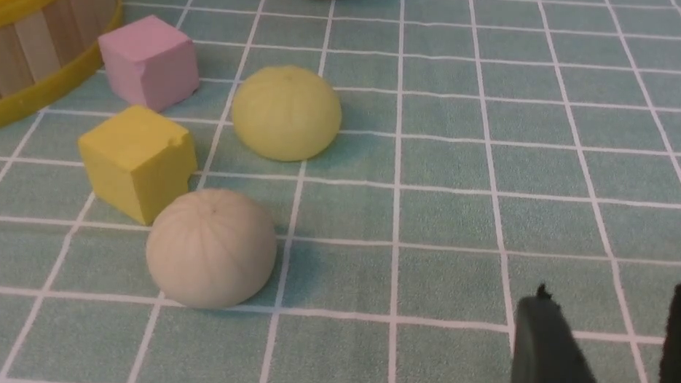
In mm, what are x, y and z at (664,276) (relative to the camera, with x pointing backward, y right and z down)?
(-289, 142, 37)

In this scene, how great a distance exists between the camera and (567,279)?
28.8 centimetres

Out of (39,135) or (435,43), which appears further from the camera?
(435,43)

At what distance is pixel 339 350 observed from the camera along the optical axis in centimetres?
26.4

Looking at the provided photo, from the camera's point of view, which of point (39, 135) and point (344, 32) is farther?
point (344, 32)

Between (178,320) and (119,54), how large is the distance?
15.7 centimetres

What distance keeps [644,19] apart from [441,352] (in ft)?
1.004

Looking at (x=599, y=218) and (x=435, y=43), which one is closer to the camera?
(x=599, y=218)

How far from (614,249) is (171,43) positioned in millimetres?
249

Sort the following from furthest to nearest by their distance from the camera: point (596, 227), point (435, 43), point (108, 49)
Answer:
point (435, 43)
point (108, 49)
point (596, 227)

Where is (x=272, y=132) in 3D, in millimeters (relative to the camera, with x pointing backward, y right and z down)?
(-325, -34, -29)

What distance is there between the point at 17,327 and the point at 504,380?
0.197 m

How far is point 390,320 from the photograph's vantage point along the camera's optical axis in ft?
0.899

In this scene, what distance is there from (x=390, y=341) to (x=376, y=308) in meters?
0.017

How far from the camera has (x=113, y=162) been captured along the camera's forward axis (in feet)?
0.965

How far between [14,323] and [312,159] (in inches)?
6.12

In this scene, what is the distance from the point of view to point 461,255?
0.298 m

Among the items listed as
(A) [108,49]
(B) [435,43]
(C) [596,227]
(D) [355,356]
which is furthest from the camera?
(B) [435,43]

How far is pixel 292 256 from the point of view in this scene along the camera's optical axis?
0.299 m

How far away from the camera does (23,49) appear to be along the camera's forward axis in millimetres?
351

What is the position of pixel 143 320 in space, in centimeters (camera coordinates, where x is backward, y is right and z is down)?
(-27.6, -8.2, 5.4)

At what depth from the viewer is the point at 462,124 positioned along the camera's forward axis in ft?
1.203

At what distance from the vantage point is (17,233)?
1.023 feet
